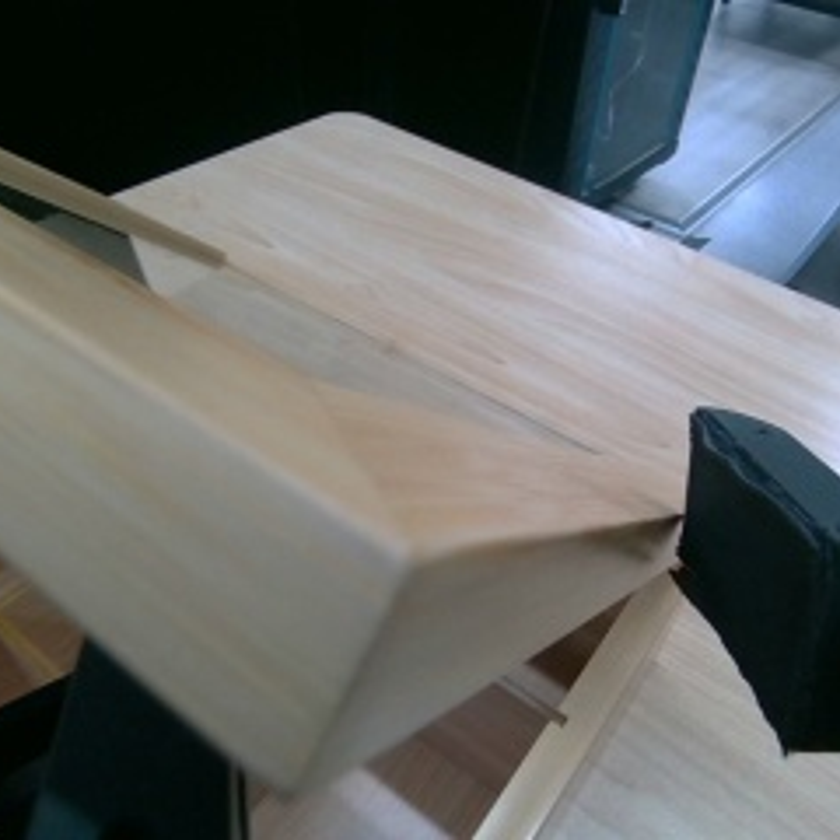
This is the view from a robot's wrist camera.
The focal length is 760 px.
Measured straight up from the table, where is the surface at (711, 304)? 0 cm
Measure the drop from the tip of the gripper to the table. 18 cm
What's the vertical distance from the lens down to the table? 26 cm
